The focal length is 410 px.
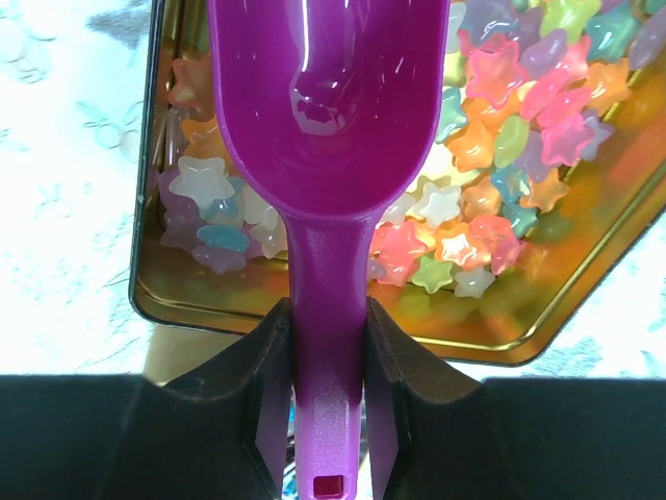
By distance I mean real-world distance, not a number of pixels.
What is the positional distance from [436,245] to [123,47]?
142mm

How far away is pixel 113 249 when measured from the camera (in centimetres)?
17.8

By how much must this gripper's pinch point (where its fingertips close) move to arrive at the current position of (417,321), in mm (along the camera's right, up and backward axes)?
(42, -13, -47)

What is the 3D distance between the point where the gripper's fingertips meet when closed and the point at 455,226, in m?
0.071

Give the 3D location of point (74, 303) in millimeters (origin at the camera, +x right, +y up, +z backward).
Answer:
(-123, -23, -192)

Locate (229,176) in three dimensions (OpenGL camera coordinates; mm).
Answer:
(-39, 29, -152)

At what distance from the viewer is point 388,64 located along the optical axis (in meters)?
0.110

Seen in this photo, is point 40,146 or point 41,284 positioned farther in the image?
point 41,284

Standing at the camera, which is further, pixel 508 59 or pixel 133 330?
pixel 133 330

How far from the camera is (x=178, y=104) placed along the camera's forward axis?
137 millimetres

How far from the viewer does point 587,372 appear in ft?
0.954

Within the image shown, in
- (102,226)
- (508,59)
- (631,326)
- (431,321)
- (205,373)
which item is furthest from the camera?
(631,326)

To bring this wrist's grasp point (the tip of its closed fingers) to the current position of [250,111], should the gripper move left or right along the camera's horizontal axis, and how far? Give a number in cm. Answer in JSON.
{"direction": "left", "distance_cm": 2.0}

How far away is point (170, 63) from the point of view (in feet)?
0.429

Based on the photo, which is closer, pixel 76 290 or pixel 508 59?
pixel 508 59

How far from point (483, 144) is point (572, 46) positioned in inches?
1.71

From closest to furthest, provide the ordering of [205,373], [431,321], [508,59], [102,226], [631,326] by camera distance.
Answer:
[205,373] → [508,59] → [102,226] → [431,321] → [631,326]

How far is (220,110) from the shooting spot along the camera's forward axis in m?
0.099

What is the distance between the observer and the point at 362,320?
117 millimetres

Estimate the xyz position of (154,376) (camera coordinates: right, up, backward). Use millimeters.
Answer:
(-99, -68, -226)

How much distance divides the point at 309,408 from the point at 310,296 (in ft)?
0.126

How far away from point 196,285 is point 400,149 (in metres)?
0.110

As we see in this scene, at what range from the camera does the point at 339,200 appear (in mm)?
104

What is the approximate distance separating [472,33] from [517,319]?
0.427 feet

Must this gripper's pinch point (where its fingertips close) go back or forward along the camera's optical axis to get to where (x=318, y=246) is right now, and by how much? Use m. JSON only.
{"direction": "back", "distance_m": 0.043}

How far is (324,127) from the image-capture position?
0.384 feet

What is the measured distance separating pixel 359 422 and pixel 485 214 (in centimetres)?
10.5
